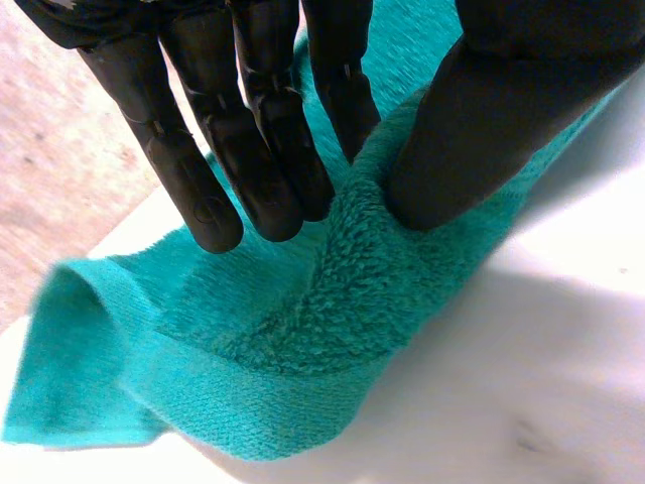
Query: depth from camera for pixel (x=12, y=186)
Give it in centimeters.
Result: 55 cm
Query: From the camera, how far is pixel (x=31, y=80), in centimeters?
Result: 57 cm
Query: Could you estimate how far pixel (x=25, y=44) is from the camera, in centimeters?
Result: 57 cm
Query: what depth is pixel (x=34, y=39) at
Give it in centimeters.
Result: 58 cm
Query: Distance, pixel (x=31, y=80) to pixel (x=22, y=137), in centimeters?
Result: 9 cm
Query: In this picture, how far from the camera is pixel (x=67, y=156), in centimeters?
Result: 60 cm
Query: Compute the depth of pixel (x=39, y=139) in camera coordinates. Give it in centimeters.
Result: 58 cm
